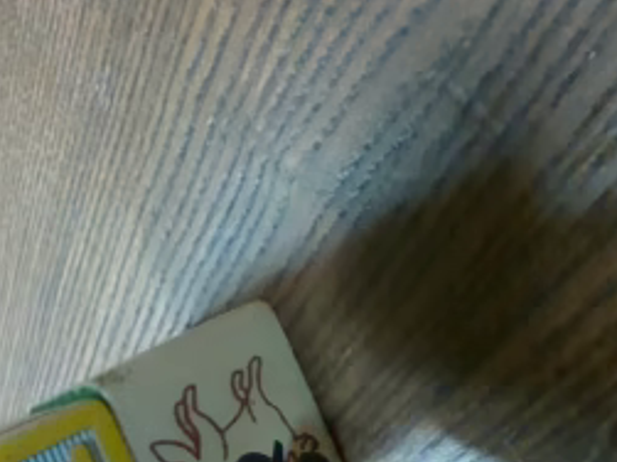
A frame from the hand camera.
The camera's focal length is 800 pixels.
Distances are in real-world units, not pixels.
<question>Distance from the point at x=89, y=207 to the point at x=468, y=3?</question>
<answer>9.3 cm</answer>
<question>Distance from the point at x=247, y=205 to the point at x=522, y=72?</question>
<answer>5.0 cm</answer>
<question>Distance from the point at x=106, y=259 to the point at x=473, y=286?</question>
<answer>8.3 cm</answer>
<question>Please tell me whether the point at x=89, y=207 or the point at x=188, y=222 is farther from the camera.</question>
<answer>the point at x=89, y=207</answer>
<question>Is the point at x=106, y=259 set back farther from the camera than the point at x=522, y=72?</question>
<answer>yes</answer>
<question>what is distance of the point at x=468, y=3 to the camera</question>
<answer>8.3 cm</answer>
